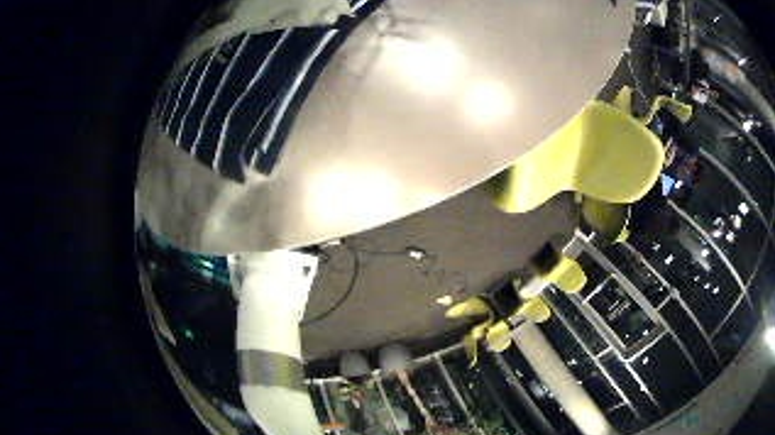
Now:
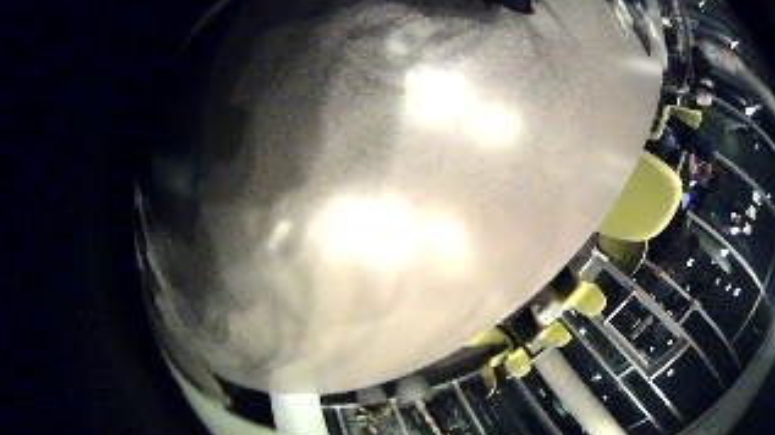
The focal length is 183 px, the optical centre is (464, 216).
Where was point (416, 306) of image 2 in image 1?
[458, 66]
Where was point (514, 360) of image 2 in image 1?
[495, 333]
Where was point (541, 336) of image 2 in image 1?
[521, 310]
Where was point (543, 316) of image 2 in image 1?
[525, 291]
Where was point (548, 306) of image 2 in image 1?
[530, 281]
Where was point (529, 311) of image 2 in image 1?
[511, 285]
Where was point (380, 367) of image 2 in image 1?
[398, 164]
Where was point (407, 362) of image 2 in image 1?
[423, 171]
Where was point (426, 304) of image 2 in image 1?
[464, 69]
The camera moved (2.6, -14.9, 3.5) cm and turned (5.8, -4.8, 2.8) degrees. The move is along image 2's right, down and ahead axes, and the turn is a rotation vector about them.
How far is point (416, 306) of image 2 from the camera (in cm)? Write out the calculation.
Match in image 1: (458, 66)
Lens distortion: too large to triangulate
Depth ≈ 9.1 cm
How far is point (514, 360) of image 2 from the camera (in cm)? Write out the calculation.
Match in image 1: (495, 333)
Lens distortion: too large to triangulate
Depth ≈ 251.9 cm
